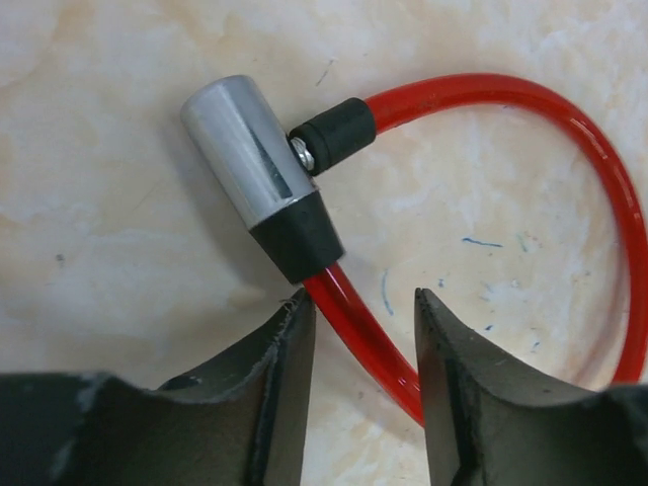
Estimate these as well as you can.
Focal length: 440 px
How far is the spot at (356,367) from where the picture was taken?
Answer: Roughly 16.7cm.
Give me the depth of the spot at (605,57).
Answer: It's 23.0cm away.
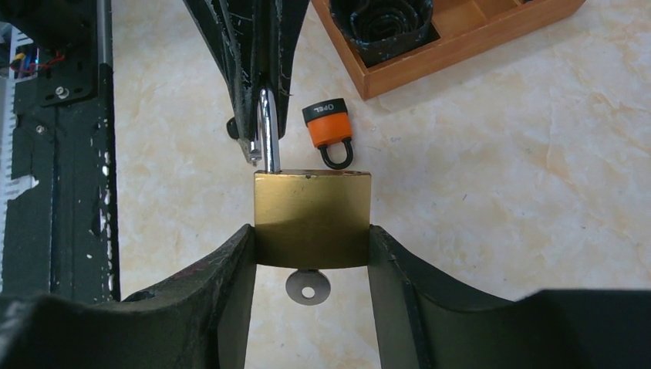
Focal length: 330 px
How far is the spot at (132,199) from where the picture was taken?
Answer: Roughly 36.4cm.
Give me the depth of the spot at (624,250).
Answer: It's 30.3cm away.
